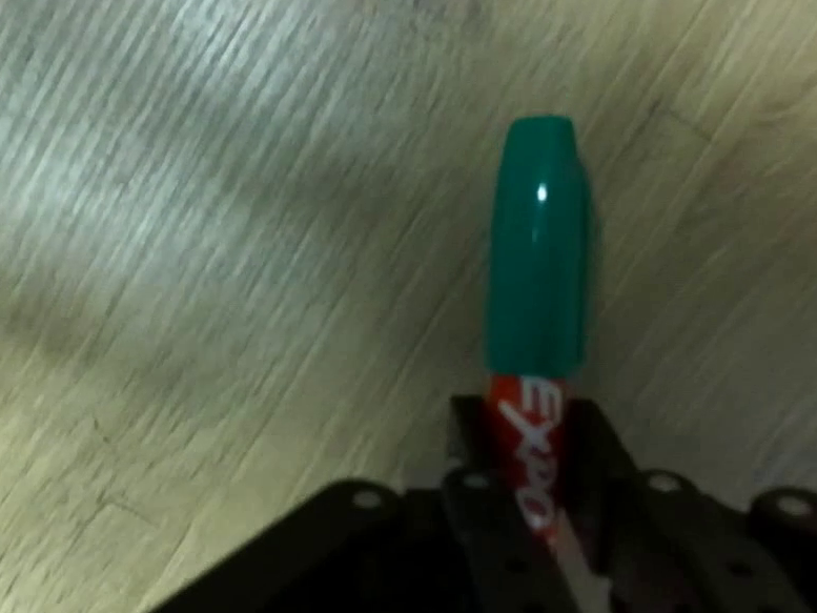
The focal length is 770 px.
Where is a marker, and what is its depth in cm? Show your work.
Location: (544, 227)
Opposite edges: (486, 323), (586, 332)
Apparent size = √((586 − 486)² + (332 − 323)²) = 100 px
Actual size ≈ 2.0 cm
Distance = focal length × actual size ÷ apparent size = 770 × 2.0 ÷ 100 = 15.4 cm
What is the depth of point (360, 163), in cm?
18.0
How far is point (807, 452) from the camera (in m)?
0.191
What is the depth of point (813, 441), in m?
0.191
